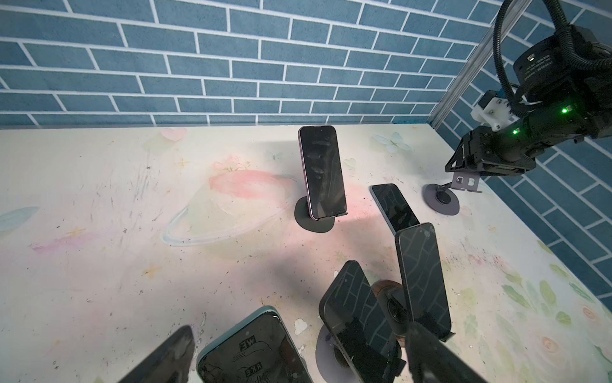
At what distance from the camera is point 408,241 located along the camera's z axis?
0.281 m

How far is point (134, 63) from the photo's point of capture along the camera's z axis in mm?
425

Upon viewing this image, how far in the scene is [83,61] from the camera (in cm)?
40.1

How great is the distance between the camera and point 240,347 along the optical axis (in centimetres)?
17.1

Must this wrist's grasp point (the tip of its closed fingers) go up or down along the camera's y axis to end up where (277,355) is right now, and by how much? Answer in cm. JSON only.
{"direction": "down", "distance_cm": 6.6}

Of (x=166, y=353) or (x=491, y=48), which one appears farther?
(x=491, y=48)

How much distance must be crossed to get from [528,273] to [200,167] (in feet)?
2.365

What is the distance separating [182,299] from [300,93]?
20.23 inches

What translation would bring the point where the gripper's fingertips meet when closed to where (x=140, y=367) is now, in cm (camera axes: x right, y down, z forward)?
(-5.1, -0.3, -2.4)

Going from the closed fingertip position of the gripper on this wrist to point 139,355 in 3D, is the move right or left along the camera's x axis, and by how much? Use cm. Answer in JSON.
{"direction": "left", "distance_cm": 19.3}

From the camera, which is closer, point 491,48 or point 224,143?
point 224,143

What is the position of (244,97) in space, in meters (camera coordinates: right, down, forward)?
(-0.135, -0.260, 0.538)

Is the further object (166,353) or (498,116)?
(498,116)

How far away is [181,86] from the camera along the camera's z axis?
48.1cm

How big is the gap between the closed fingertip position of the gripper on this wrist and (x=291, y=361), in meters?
0.123

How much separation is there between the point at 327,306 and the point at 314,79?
1.735 ft

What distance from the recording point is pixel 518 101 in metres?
0.315

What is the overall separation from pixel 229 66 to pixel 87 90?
28.6 centimetres

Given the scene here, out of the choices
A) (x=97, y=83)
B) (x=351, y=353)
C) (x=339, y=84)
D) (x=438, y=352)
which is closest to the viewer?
(x=438, y=352)

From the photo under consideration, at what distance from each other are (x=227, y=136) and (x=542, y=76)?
54.3 centimetres

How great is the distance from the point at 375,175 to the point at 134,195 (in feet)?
1.689

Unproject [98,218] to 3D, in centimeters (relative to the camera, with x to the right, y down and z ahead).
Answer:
(-32.5, 1.3, 35.1)

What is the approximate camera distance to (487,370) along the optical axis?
1.069ft

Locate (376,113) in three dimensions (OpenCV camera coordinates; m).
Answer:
(0.256, -0.290, 0.698)

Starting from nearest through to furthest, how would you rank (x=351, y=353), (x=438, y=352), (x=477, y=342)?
(x=438, y=352) → (x=351, y=353) → (x=477, y=342)

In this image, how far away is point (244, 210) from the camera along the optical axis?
409mm

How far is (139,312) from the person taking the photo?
0.946 feet
